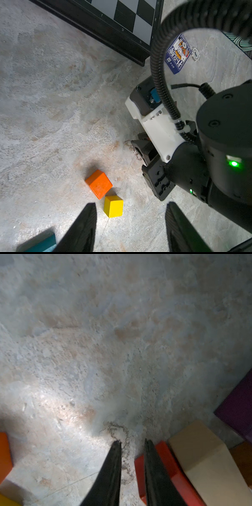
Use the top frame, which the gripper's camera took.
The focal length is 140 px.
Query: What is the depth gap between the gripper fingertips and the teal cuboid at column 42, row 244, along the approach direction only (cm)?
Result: 4.6
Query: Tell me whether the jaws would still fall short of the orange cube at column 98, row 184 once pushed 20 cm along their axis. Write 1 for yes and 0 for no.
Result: 0
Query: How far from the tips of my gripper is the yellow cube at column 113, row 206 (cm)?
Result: 16.0
